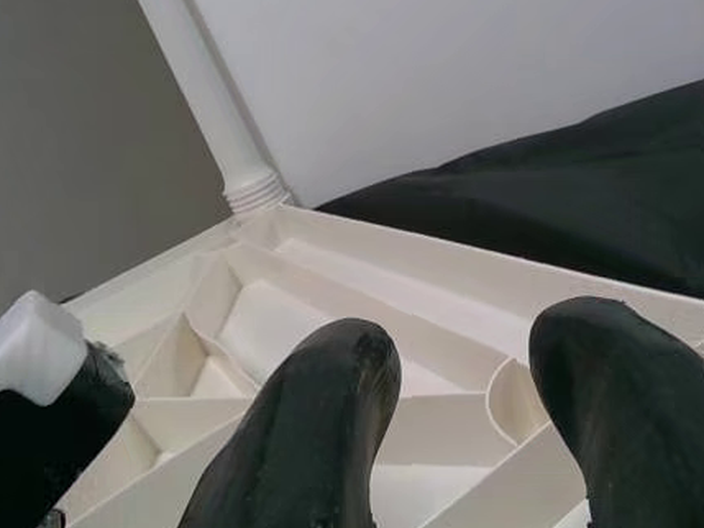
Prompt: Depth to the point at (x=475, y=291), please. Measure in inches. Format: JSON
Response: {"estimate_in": 13.6}

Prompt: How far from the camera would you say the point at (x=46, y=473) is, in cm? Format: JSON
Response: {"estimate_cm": 13.2}

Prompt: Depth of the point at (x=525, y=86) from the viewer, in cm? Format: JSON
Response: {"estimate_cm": 50.5}

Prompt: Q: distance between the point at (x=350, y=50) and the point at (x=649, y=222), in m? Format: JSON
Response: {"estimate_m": 0.283}

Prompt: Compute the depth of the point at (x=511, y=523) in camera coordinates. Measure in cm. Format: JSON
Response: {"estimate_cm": 19.2}

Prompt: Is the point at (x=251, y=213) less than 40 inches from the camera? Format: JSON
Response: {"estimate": true}

